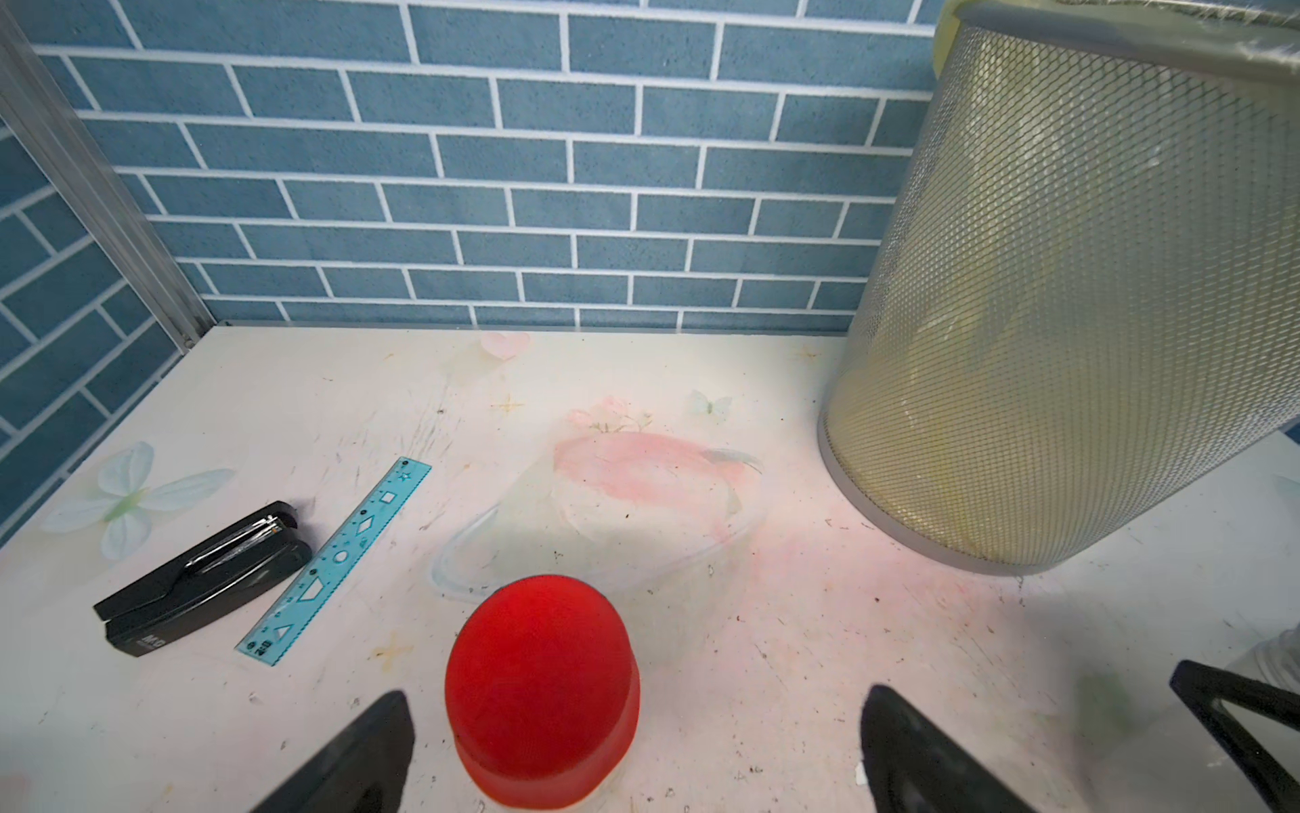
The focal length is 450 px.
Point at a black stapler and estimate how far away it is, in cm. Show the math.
Location: (250, 554)
Edge pixels: (187, 551), (223, 614)
Apparent span = sqrt((223 - 187)^2 + (614 - 551)^2) = 73 px
Real span ≈ 4.5 cm
Depth = focal length * real span / apparent span = 450 * 4.5 / 73 = 27.7 cm
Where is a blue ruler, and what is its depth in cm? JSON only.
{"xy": [286, 619], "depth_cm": 29.1}
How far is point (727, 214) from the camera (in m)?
0.464
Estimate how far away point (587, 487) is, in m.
0.370
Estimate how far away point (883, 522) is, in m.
0.350
